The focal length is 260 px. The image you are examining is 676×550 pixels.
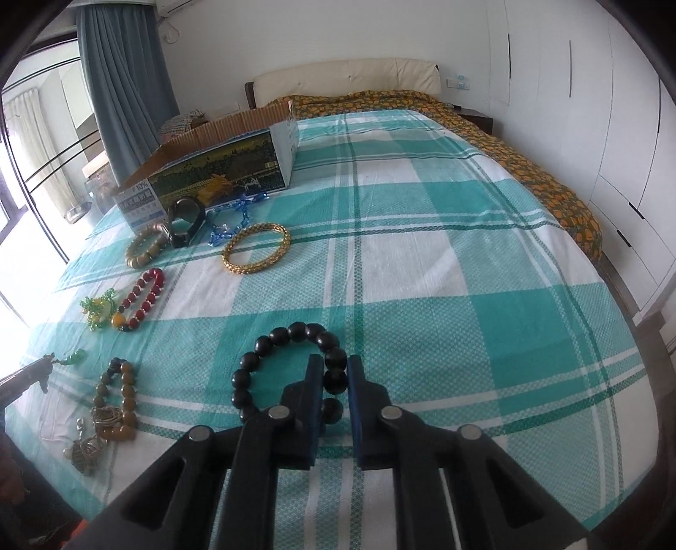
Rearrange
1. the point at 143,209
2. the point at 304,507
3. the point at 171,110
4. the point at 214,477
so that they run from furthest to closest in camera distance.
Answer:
the point at 171,110 → the point at 143,209 → the point at 304,507 → the point at 214,477

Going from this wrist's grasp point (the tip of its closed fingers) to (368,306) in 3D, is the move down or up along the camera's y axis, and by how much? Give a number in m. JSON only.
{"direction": "up", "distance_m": 0.028}

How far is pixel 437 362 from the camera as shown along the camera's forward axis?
0.136 m

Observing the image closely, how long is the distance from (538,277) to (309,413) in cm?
19.7

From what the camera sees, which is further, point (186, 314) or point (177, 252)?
point (177, 252)

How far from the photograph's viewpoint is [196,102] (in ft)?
5.834

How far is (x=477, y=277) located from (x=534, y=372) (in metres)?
0.082

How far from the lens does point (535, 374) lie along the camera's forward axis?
4.54 inches

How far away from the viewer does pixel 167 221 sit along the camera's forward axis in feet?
0.842

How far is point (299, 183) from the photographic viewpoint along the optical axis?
312mm

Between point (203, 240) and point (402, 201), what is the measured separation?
0.720 feet

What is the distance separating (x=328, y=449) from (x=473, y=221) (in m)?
0.223

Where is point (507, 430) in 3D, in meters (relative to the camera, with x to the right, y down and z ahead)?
(0.092, 0.073, 0.100)

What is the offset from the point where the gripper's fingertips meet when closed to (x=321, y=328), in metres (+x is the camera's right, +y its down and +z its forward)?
(-0.008, -0.015, 0.025)

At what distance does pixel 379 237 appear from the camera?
0.215 metres

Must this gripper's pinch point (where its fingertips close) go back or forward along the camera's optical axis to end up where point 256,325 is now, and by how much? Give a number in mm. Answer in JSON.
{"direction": "forward", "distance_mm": 45}

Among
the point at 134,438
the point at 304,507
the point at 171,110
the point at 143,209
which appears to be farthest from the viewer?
the point at 171,110

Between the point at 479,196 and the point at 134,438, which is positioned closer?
the point at 134,438

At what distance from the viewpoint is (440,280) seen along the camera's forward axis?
0.175 m

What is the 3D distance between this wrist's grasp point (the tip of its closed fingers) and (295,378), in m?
0.030

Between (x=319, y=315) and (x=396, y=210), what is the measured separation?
0.137 metres

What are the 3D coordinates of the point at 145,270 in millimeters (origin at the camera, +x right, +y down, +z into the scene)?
(-222, -26, 249)

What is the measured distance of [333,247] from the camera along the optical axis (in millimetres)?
216

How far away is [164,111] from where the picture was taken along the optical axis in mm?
1656

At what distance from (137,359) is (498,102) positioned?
2.977m

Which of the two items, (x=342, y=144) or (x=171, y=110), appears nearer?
(x=342, y=144)

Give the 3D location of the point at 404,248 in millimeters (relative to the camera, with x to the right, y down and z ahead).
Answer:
(57, -35, 201)
